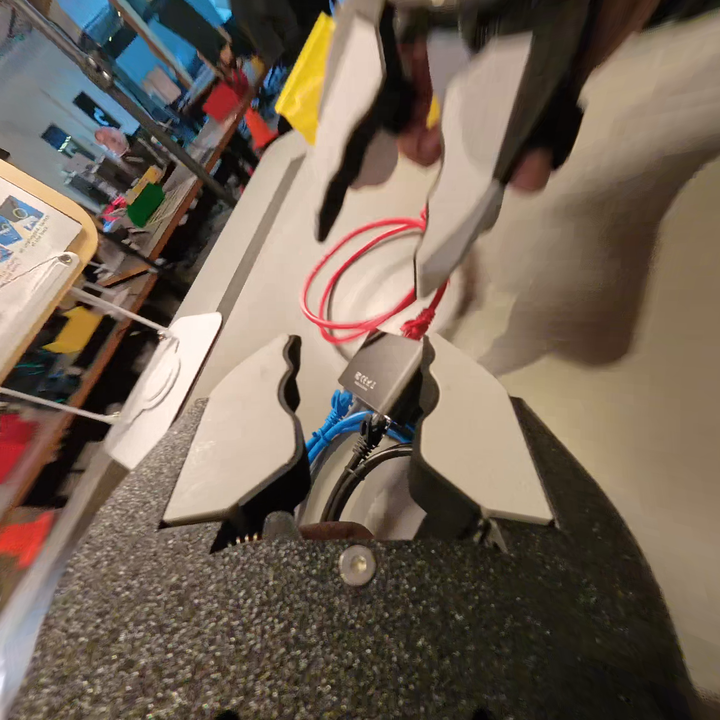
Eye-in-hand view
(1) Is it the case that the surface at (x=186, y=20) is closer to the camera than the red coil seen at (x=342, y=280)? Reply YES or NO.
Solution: NO
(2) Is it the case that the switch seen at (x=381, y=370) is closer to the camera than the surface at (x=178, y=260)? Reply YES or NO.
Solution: YES
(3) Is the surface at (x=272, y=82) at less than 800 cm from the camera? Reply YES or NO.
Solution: YES
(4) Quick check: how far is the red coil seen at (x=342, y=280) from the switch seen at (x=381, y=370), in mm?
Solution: Approximately 156 mm.
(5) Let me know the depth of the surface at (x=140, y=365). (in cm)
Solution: Maybe 148.3 cm.
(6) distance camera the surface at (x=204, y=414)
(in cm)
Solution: About 8.4 cm from the camera.
